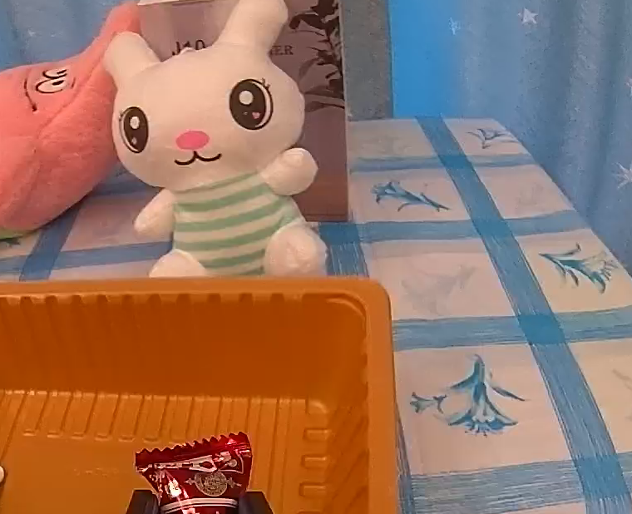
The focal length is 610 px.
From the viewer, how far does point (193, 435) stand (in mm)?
321

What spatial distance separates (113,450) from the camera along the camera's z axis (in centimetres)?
31.3

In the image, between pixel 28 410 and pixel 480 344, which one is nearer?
pixel 28 410

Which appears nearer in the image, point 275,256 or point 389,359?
point 389,359

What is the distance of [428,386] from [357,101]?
0.387 m

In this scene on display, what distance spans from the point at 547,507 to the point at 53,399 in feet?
0.938

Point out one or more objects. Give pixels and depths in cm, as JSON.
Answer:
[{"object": "dark red candy wrapper", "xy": [199, 497], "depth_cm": 13.3}, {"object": "white plush rabbit", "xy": [223, 149], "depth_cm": 36.3}, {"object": "pink plush", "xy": [25, 157], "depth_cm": 43.0}, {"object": "orange tray", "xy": [149, 324], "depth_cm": 31.7}, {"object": "grey carton", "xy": [325, 119], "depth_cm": 43.9}]

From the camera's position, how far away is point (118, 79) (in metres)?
0.395

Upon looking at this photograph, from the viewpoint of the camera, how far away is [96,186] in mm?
506

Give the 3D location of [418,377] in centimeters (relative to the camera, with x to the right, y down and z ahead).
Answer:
(6.1, 6.8, 35.5)

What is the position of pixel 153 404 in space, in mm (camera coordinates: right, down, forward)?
(-91, 83, 335)

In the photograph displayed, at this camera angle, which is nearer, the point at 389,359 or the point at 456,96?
the point at 389,359

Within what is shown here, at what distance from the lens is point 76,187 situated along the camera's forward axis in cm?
47.9

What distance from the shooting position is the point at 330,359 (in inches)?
12.51

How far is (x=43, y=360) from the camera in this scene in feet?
1.087

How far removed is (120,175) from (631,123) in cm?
53.9

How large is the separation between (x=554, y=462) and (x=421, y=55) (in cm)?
47.0

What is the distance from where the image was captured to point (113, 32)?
418mm
